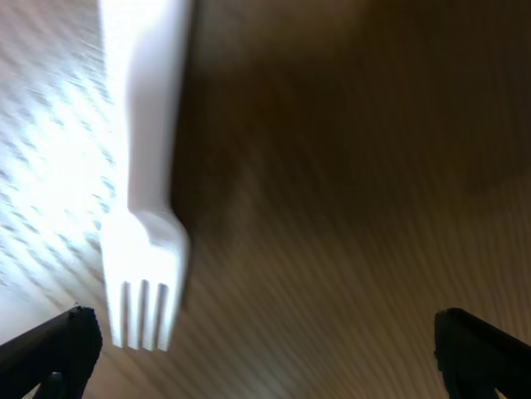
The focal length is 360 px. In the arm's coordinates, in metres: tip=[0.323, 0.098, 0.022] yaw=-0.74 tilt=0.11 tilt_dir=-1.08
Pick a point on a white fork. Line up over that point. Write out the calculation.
White fork: pixel (144, 23)
Where the gripper would land: (249, 249)
Offset right in the image ~ -0.025 m
Offset up in the image ~ 0.071 m
Image right, in the arm's axes = (cos(yaw), sin(yaw)) = (cos(-0.74), sin(-0.74)) = (0.738, -0.674)
Image up, in the arm's axes = (-sin(yaw), cos(yaw)) = (0.674, 0.738)
Move = offset right * image right + offset up * image up = -0.025 * (0.738, -0.674) + 0.071 * (0.674, 0.738) = (0.029, 0.069) m
New position = tip + move = (0.323, 0.098) + (0.029, 0.069) = (0.352, 0.167) m
Distance to move = sqrt(0.029**2 + 0.069**2) = 0.075 m
Lined up before the move (within 0.02 m)? 0.075 >= 0.02, so no
